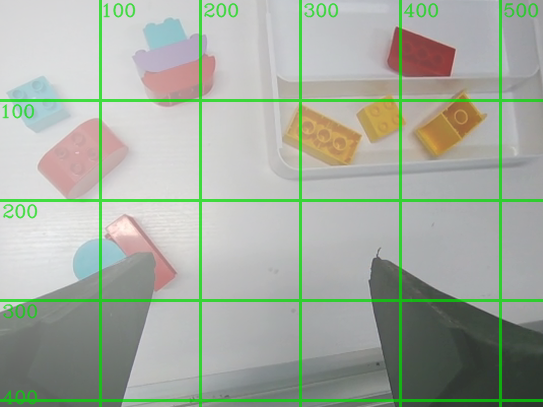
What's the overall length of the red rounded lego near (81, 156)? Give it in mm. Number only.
60

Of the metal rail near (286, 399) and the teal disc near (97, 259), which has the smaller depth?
teal disc

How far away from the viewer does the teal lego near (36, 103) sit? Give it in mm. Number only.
312

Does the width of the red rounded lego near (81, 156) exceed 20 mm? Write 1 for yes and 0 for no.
1

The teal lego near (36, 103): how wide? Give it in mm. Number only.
33

